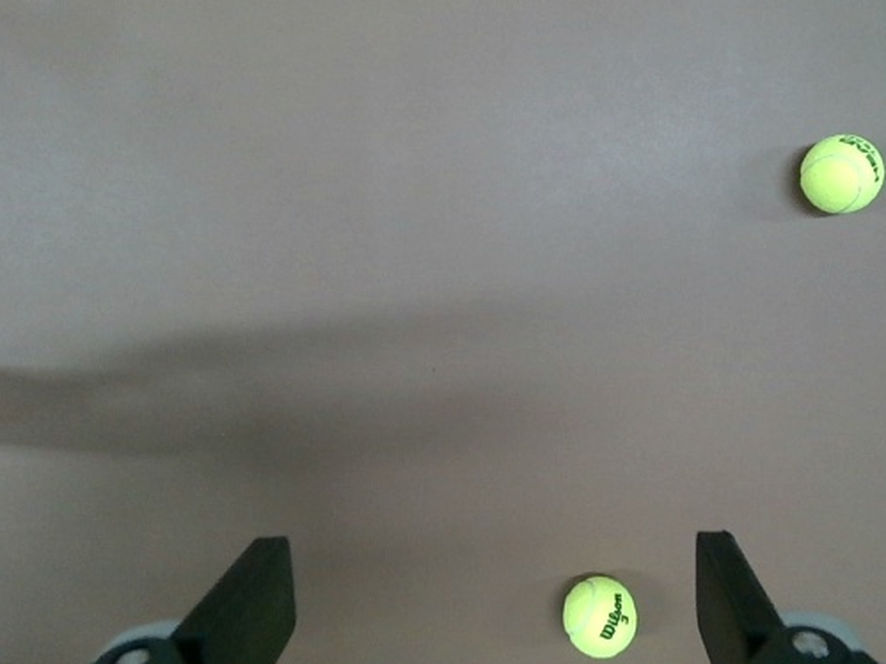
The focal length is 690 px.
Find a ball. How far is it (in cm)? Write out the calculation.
Pixel: (842, 167)
Endpoints: (842, 135), (842, 212)
Apparent size = 212 - 135 = 77 px
Real size ≈ 6.3 cm
Distance = focal length × real size / apparent size = 690 × 6.3 / 77 = 56.5 cm
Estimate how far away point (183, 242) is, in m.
0.627
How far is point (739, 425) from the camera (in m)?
0.647
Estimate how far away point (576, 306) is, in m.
0.633
